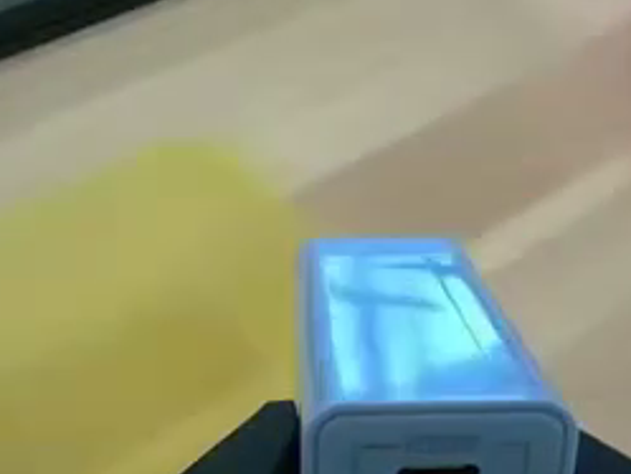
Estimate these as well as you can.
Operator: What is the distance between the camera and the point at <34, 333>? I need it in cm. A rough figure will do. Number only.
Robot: 23
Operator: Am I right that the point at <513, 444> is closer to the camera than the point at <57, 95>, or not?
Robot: yes
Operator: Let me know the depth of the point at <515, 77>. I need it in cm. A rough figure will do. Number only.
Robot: 32
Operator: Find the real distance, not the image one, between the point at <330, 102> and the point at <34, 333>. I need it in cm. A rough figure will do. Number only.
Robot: 13
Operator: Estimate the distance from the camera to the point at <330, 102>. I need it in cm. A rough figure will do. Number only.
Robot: 30
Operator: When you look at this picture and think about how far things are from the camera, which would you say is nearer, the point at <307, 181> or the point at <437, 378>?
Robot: point at <437, 378>
